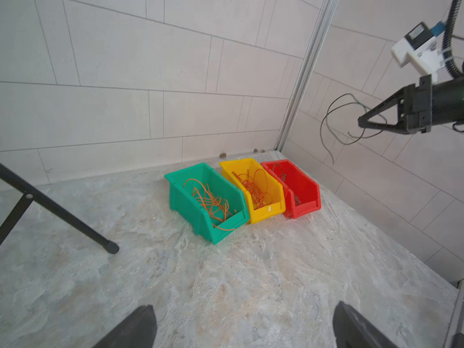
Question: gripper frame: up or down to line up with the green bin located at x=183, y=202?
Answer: It's down in the gripper's frame.

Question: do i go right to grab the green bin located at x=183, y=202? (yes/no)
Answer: No.

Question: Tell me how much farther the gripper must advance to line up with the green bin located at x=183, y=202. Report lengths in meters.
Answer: 0.338m or so.

